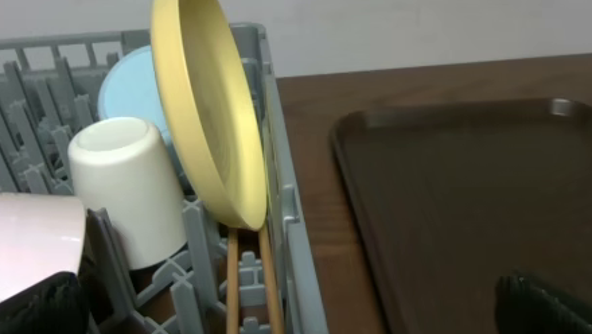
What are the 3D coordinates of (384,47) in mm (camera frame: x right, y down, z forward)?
(122, -166, 600)

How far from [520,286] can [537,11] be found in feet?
2.093

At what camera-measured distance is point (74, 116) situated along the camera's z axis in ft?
1.468

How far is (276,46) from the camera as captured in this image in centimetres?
57.9

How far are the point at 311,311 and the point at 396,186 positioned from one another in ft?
0.790

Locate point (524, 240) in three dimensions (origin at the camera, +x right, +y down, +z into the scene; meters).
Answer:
(0.173, 0.055, 0.336)

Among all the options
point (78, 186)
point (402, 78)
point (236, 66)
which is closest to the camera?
point (78, 186)

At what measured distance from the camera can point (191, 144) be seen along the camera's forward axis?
224 mm

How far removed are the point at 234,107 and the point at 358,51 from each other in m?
0.283

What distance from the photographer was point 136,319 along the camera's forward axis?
0.904 ft

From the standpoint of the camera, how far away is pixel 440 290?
30.1 cm

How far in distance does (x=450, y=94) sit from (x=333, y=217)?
0.275 metres

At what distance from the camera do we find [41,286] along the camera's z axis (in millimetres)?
85

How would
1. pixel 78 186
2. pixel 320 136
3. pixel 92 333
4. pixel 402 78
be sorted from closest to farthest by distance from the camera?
pixel 92 333 → pixel 78 186 → pixel 320 136 → pixel 402 78

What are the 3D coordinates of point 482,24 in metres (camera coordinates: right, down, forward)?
(0.259, -0.198, 0.600)

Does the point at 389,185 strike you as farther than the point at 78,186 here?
Yes

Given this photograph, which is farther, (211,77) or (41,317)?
(211,77)

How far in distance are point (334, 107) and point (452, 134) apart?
0.462ft

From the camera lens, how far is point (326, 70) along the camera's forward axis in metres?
0.608

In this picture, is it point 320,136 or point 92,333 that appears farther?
point 320,136

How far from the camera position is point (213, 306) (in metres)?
0.279

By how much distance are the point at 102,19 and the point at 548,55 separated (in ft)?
2.051

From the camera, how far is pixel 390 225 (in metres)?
0.356
